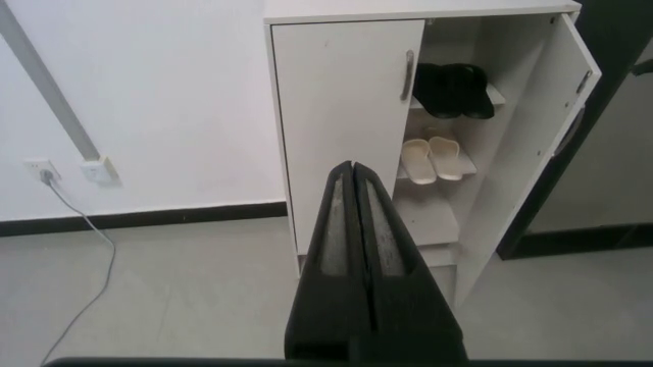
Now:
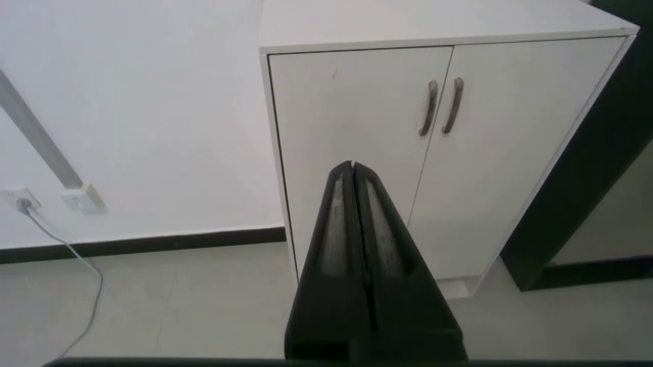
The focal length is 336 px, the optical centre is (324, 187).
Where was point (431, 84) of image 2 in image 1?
[408, 53]
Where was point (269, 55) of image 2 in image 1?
[272, 25]
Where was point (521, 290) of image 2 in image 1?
[502, 258]
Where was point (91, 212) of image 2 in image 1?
[107, 184]
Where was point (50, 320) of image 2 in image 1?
[70, 284]
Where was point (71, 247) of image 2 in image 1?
[88, 219]
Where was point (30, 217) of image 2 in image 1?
[51, 189]
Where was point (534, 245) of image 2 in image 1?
hidden
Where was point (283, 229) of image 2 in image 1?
[284, 204]
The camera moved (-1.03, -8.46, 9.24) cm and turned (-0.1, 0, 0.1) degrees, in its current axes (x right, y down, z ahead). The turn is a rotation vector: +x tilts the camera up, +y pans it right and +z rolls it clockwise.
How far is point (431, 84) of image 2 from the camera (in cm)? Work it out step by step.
In image 1: (408, 53)
Lens distortion: small
Corrected for the turn = (408, 53) rotated by (0.1, 0, -0.1) degrees = (408, 52)
Disparity in y = 52 − 84 = -32 px
Pixels from centre = 52 − 187 = -135 px
Depth = (focal length × move down − pixels from centre × move ahead) / disparity = (336 × (-8.46) − (-135) × 9.24) / (-32) = (-2842.56 − (-1247.4)) / (-32) = -1595.16 / (-32) = 49.8 cm
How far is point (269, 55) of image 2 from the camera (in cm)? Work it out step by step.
In image 1: (272, 25)
Lens distortion: small
Corrected for the turn = (272, 25) rotated by (0.1, 0, -0.1) degrees = (272, 24)
Disparity in y = 24 − 55 = -31 px
Pixels from centre = 24 − 187 = -163 px
Depth = (focal length × move down − pixels from centre × move ahead) / disparity = (336 × (-8.46) − (-163) × 9.24) / (-31) = (-2842.56 − (-1506.12)) / (-31) = -1336.44 / (-31) = 43.1 cm
